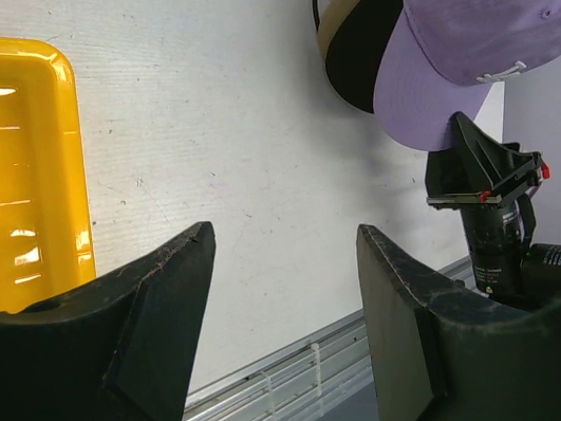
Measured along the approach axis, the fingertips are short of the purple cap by 20 cm.
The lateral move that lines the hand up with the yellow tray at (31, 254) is 18 cm to the left.
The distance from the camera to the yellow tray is 29 cm.
